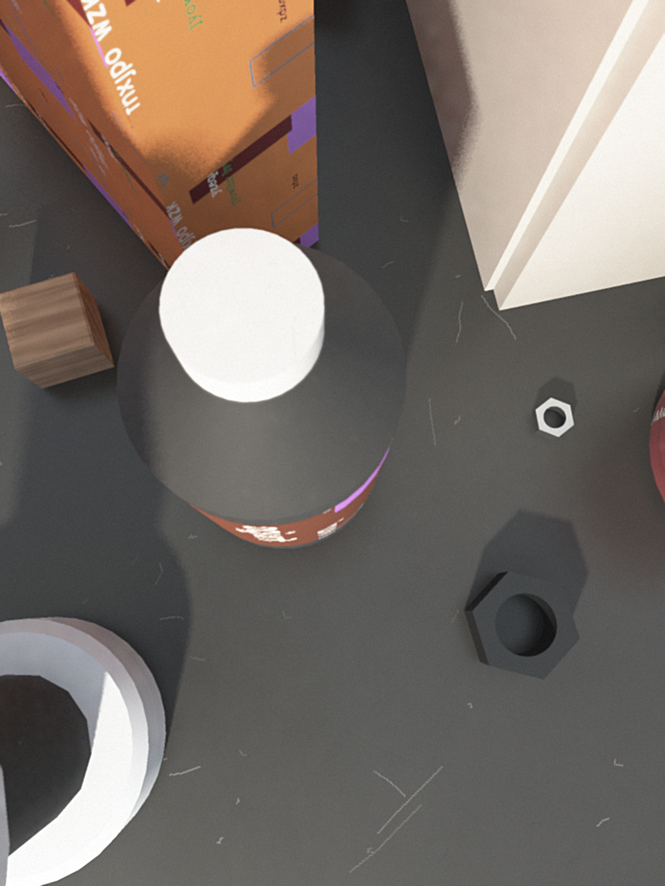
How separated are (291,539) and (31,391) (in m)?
0.123

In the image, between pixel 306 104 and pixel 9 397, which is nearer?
pixel 306 104

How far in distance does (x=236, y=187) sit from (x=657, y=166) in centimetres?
11.7

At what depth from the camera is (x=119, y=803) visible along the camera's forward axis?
241mm

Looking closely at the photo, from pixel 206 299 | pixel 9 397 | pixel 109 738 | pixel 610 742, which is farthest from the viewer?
pixel 9 397

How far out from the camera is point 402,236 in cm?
31.4

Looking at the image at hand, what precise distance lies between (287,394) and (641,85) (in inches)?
4.06

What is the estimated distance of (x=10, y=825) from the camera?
0.184 m

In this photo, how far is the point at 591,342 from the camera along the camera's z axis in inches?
12.05

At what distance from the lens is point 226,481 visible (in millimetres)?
178

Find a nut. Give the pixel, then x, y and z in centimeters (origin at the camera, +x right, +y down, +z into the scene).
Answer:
(560, 411), at (8.5, -1.2, 29.7)

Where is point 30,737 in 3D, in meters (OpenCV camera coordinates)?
(-0.076, 0.074, 0.202)

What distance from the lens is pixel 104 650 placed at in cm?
25.2

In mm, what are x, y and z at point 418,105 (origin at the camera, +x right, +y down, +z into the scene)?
(35, -137, 325)

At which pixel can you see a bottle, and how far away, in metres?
(270, 394), 0.154 metres

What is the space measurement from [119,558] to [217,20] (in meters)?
0.185

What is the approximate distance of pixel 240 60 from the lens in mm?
187

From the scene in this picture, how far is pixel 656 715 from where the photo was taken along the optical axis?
0.280m

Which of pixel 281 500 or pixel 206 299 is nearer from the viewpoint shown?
pixel 206 299
